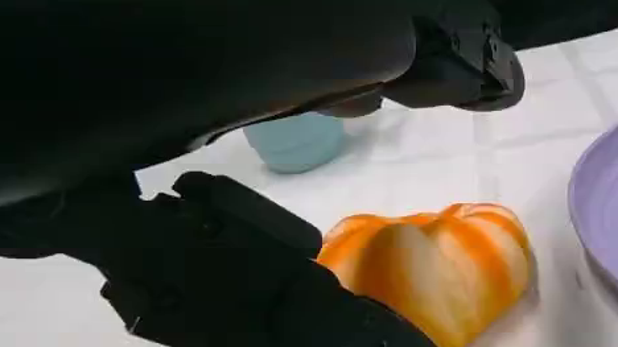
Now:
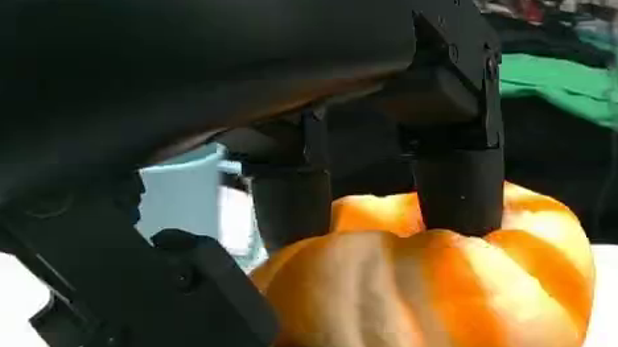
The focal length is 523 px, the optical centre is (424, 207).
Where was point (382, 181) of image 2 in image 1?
hidden
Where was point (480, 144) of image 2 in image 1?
moved
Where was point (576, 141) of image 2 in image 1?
out of view
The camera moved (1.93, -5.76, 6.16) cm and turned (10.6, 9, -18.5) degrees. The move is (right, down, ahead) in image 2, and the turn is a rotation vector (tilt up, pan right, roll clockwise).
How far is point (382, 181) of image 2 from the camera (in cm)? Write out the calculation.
In image 1: hidden, so can't triangulate
Depth by eye ~ 66.0 cm
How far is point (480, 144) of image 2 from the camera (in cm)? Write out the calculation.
In image 1: it moved, so can't triangulate
Depth by eye ~ 13.2 cm
